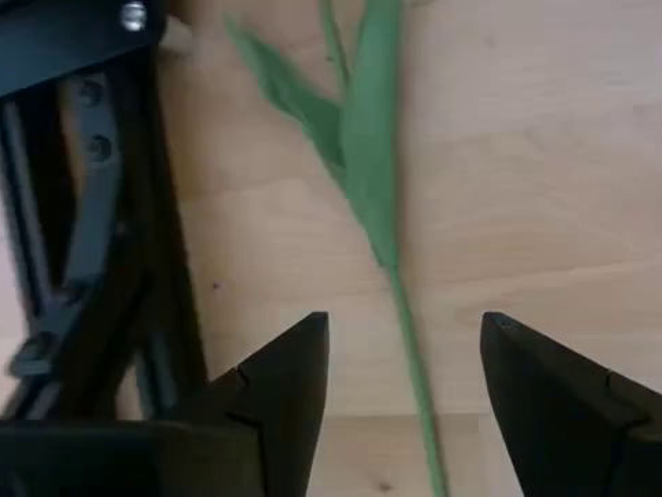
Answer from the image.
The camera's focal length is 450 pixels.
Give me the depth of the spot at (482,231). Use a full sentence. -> The distance from the camera to the spot at (482,231) is 0.153 m.
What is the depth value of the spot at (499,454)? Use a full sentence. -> The distance from the camera to the spot at (499,454) is 0.159 m.
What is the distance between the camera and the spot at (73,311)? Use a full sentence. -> The distance between the lens and the spot at (73,311) is 0.155 m.
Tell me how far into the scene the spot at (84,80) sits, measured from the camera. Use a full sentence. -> Looking through the camera, the spot at (84,80) is about 0.170 m away.
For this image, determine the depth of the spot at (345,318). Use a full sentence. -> Relative to the camera, the spot at (345,318) sits at a depth of 0.171 m.
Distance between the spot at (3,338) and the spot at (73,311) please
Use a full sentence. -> The distance of the spot at (3,338) from the spot at (73,311) is about 0.096 m.
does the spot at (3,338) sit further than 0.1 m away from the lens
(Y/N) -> Y
